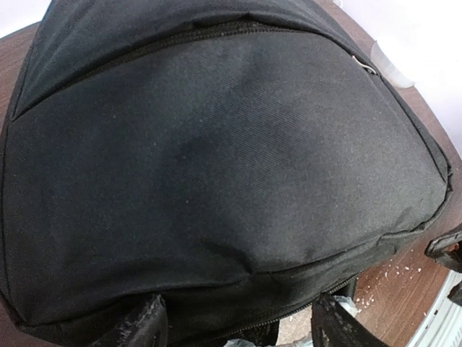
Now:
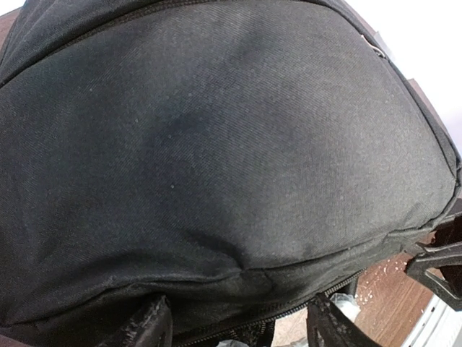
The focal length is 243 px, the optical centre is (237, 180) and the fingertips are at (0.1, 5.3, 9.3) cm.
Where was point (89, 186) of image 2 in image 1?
[112, 201]
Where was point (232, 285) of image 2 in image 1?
[242, 289]
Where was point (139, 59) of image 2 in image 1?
[156, 90]
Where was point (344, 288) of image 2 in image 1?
[343, 289]
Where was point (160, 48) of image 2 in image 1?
[174, 80]
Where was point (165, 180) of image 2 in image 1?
[180, 196]
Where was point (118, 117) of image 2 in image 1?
[138, 140]
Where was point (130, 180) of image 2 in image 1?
[149, 196]
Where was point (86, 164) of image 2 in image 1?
[111, 181]
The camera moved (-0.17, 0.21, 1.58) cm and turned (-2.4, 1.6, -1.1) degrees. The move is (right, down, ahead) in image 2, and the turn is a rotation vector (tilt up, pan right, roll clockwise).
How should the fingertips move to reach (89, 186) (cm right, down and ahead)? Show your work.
Match in image 1: (112, 201)
Lens distortion: too large to triangulate
Depth by eye ≈ 7.4 cm
Right of the camera ≈ -5.2 cm
Down from the camera ≈ 0.2 cm
From the fingertips = (right, down, depth) − fingertips = (-5.2, 0.2, 7.4) − (0.1, 5.3, 9.3) = (-5.3, -5.1, -1.9) cm
Between the fingers? no
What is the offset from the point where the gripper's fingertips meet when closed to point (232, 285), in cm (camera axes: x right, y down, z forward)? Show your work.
Match in image 1: (242, 289)
Lens distortion: small
Corrected for the turn = (242, 289) rotated by (2.4, -1.6, 1.1) degrees = (233, 277)
Parallax in y = 277 − 285 = -8 px, too small to triangulate
Depth by eye ≈ 8.6 cm
Right of the camera ≈ -0.2 cm
Down from the camera ≈ 4.0 cm
From the fingertips = (right, down, depth) − fingertips = (-0.2, 4.0, 8.6) − (0.1, 5.3, 9.3) = (-0.3, -1.3, -0.7) cm
Between the fingers? maybe
